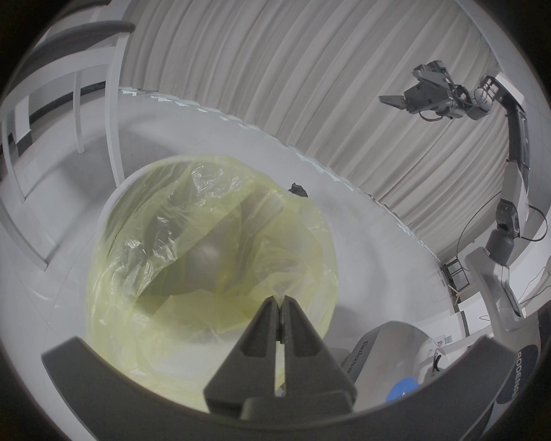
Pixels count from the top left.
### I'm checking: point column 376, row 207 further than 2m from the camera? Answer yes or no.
no

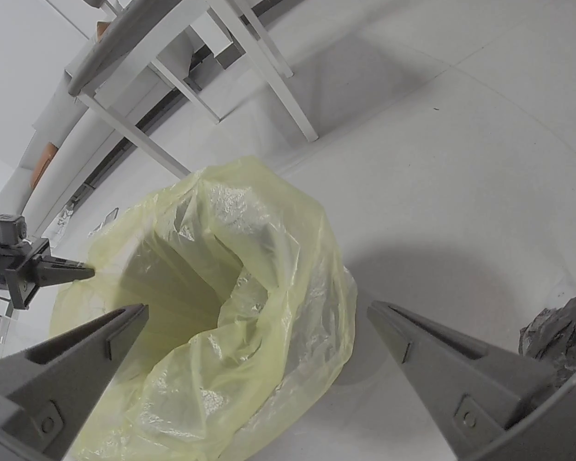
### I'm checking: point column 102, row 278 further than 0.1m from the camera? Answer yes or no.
yes

